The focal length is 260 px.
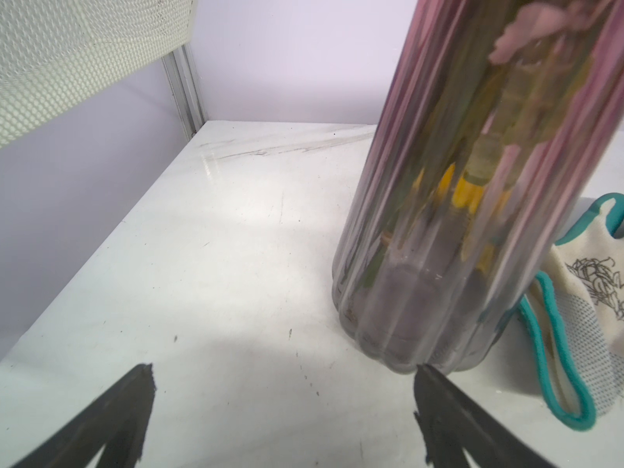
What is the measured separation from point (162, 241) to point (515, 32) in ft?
0.89

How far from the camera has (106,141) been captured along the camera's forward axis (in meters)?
0.28

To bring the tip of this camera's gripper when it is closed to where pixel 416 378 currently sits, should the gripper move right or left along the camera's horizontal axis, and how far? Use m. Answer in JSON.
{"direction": "right", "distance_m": 0.047}

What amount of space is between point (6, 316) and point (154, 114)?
10.83 inches

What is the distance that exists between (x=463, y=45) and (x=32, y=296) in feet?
1.12

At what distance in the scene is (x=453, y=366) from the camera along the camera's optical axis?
0.15 meters

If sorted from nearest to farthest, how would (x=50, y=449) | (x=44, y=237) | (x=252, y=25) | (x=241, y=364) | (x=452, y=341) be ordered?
(x=50, y=449), (x=452, y=341), (x=241, y=364), (x=44, y=237), (x=252, y=25)

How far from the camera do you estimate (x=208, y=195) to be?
0.29 m

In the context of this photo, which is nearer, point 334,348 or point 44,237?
point 334,348

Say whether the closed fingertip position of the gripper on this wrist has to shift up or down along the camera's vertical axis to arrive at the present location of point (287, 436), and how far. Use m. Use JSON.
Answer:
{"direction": "down", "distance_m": 0.058}

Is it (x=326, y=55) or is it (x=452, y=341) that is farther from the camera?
(x=326, y=55)

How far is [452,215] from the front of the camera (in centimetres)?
9.5

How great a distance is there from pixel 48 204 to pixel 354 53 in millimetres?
395

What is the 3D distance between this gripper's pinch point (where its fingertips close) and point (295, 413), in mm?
78

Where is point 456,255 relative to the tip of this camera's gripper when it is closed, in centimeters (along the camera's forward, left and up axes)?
(1.1, -6.4, 4.2)

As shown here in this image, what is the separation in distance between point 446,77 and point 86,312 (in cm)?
27.0

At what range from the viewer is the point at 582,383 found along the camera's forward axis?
0.14 metres

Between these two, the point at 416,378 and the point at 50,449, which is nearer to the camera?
the point at 50,449

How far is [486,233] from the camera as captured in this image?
10.2cm

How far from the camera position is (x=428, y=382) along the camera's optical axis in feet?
0.30

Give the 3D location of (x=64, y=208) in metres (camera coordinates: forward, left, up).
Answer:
(0.242, 0.250, 0.024)

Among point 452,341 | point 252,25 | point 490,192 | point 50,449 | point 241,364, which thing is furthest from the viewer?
point 252,25

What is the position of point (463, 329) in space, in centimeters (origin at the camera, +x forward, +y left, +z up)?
(13.5, -7.2, -4.3)

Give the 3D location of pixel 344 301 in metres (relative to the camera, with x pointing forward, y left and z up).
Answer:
(0.159, -0.019, -0.037)

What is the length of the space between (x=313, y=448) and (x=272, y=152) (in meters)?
0.30

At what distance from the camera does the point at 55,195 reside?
9.18 inches

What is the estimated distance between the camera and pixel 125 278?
0.22 meters
